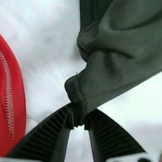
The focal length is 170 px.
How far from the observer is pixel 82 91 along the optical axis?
0.132 m

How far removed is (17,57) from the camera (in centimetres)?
19.4

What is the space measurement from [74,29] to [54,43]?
1.04 inches

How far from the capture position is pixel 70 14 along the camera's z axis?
17.4 centimetres

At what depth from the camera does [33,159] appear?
8.0 centimetres

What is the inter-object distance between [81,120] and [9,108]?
7.0 centimetres

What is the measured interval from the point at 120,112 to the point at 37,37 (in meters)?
0.131

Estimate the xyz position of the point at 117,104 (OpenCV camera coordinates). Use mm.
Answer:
(45, 29, 210)

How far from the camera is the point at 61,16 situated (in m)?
0.175

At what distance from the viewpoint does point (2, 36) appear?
0.186 m

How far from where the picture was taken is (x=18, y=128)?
159 millimetres

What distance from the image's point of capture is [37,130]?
9.9 centimetres

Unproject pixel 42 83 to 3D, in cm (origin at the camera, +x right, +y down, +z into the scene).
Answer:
(-4.5, 0.2, 20.4)

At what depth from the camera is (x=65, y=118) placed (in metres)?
0.113

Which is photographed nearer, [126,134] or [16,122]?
[126,134]

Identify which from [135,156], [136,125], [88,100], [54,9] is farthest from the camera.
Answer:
[136,125]

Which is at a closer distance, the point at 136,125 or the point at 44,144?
the point at 44,144

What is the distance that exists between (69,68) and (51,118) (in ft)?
0.304

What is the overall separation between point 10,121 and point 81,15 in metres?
0.119

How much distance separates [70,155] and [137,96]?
0.396 feet

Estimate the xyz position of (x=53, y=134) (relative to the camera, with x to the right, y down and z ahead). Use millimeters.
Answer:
(-15, 30, 97)

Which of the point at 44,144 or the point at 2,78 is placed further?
the point at 2,78

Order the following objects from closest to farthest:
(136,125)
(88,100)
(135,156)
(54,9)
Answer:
(135,156)
(88,100)
(54,9)
(136,125)
